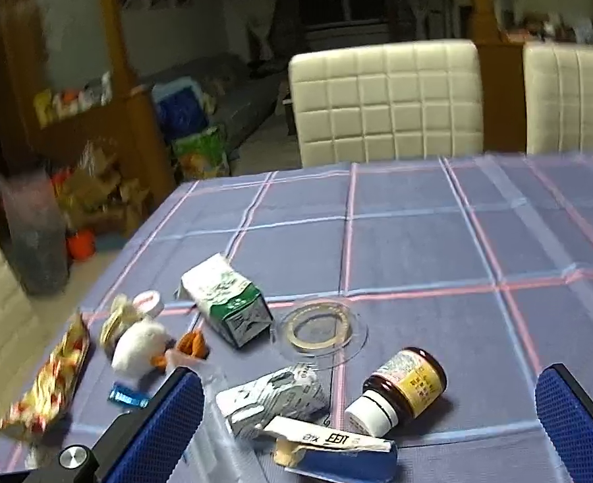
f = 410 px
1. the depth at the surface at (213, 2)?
503.1 centimeters
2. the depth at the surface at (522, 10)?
184.6 centimeters
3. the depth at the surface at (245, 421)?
25.6 centimeters
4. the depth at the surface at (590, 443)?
6.6 centimeters
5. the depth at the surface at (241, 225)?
57.6 centimeters
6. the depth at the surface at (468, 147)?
78.6 centimeters
